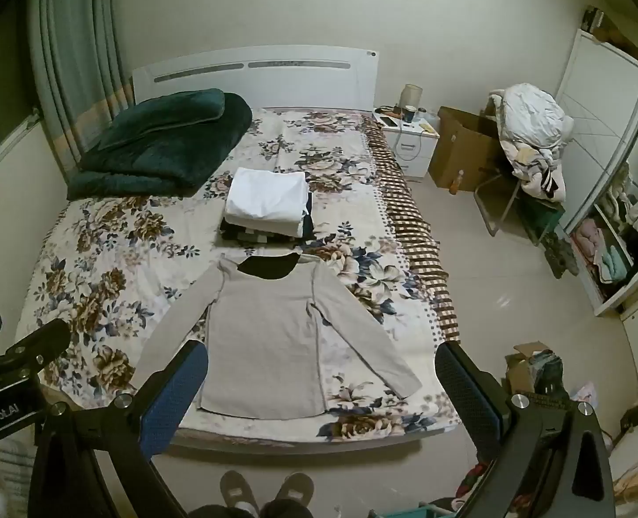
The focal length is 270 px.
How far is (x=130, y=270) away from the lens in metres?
0.709

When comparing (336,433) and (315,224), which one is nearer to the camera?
(336,433)

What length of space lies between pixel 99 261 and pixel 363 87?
1.915m

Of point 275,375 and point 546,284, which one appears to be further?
point 546,284

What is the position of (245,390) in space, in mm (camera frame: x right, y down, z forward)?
(-169, 300, 552)

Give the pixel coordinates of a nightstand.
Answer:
(407, 141)

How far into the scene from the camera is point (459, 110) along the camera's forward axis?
1.829 metres

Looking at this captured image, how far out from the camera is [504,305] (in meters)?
1.371

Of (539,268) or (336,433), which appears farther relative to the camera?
(539,268)

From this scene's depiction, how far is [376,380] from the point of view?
57.8 centimetres

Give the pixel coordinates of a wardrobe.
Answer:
(622,228)

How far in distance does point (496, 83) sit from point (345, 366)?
2403 mm

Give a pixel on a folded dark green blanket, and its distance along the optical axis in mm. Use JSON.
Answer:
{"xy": [160, 141], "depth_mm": 994}

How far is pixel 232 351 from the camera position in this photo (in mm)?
602

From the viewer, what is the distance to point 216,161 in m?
1.025

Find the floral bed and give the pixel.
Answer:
(80, 273)

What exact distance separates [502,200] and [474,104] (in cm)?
89.7

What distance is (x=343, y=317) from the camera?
0.668 m

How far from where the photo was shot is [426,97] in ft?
5.781

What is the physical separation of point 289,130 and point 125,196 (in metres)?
0.884

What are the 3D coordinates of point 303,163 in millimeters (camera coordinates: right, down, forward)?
(-66, -410, 1113)
